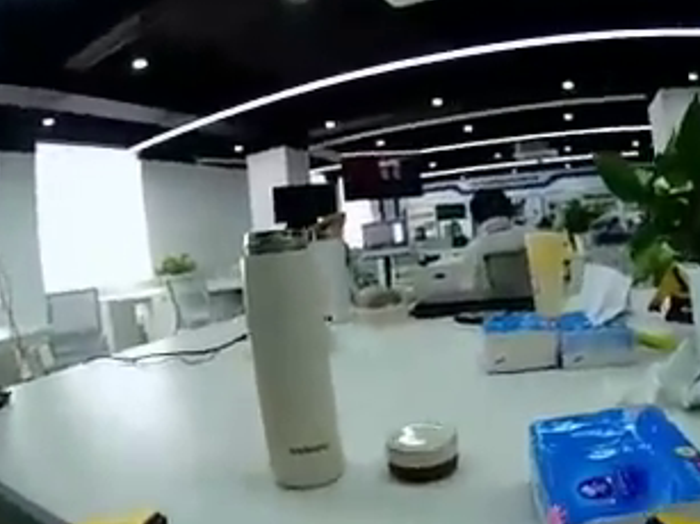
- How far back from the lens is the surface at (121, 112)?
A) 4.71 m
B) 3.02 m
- A
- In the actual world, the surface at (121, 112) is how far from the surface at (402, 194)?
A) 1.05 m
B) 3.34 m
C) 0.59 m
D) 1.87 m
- B
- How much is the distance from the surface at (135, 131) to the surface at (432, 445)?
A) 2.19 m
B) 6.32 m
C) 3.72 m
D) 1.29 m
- B
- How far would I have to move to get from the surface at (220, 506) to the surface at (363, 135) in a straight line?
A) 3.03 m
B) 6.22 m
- B
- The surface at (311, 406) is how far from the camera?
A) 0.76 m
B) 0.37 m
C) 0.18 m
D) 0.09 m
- B
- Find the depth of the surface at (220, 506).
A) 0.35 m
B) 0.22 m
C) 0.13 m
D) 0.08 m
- A
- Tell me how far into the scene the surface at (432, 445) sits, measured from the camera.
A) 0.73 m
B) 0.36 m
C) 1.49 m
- B
